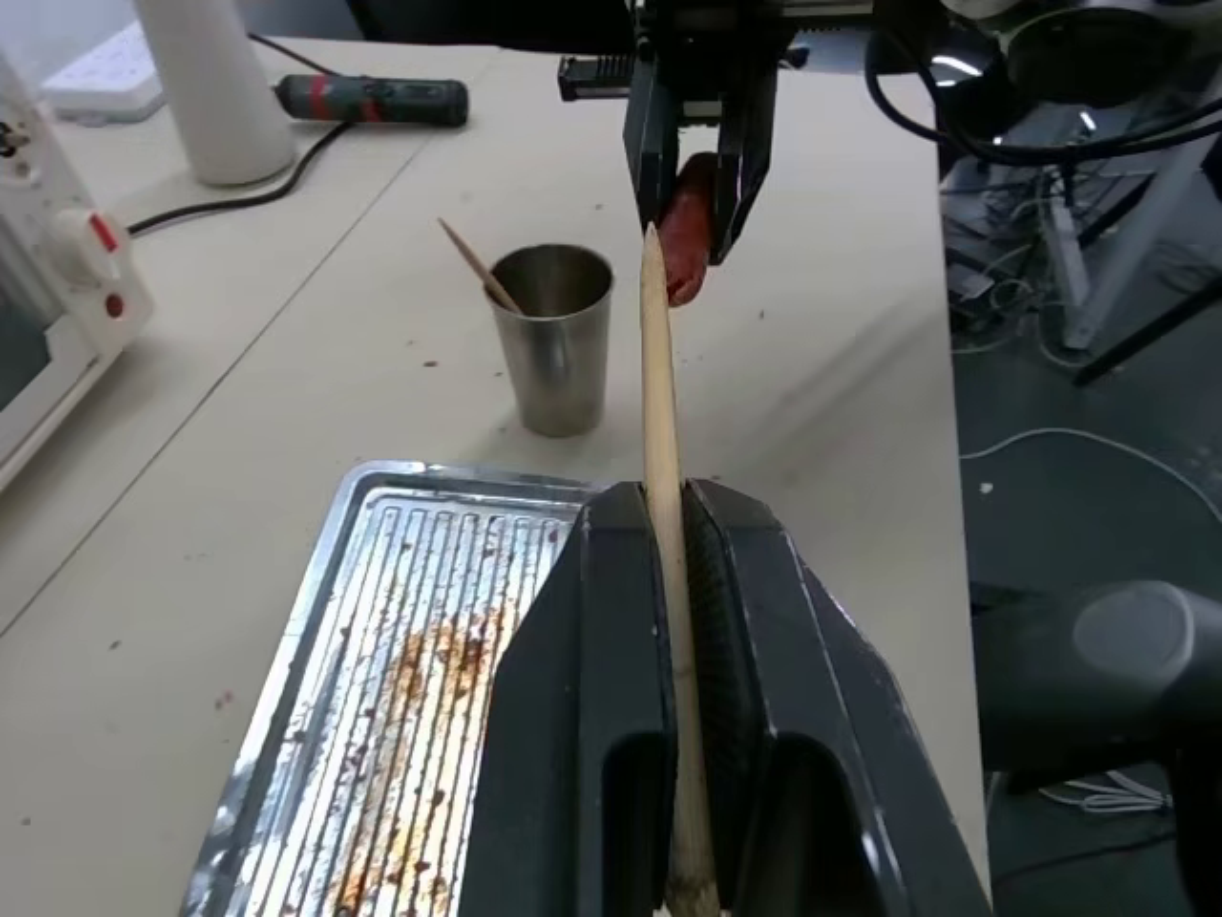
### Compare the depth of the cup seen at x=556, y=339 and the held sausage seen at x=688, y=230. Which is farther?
the cup

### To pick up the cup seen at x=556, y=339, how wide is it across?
approx. 0.049 metres

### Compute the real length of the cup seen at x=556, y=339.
approx. 0.093 metres

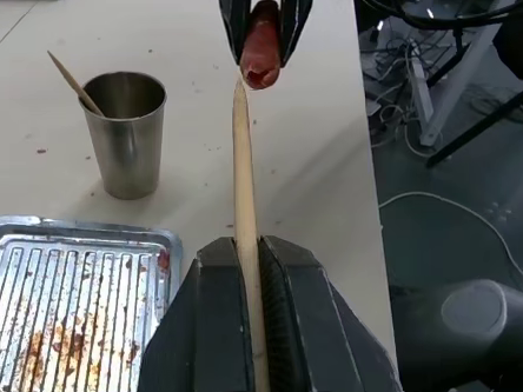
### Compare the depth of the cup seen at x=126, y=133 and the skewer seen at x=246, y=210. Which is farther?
the cup

